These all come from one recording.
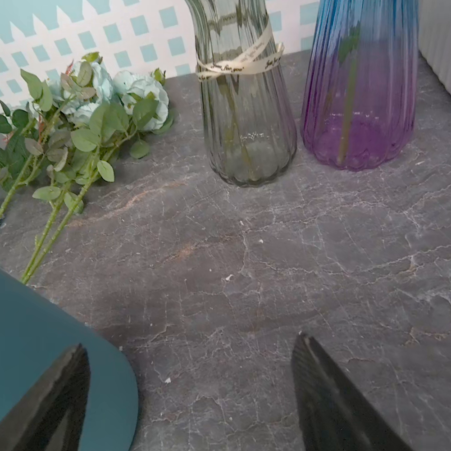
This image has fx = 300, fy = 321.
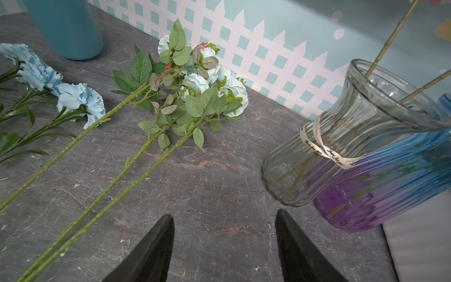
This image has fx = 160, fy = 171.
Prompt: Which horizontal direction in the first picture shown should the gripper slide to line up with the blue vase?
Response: Right.

